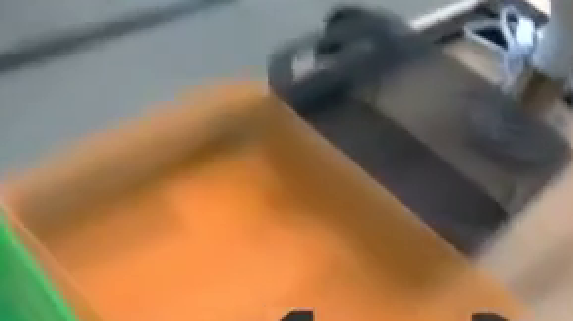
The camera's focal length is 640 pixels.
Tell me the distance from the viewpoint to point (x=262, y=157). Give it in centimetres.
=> Around 51 cm.
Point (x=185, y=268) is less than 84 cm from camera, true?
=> Yep.
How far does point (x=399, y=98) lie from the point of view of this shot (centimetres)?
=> 58 cm.
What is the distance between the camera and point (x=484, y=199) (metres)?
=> The camera is 0.52 m from point (x=484, y=199).
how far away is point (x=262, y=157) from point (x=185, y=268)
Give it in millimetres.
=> Straight line: 119 mm.
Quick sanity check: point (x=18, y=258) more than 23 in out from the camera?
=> Nope.
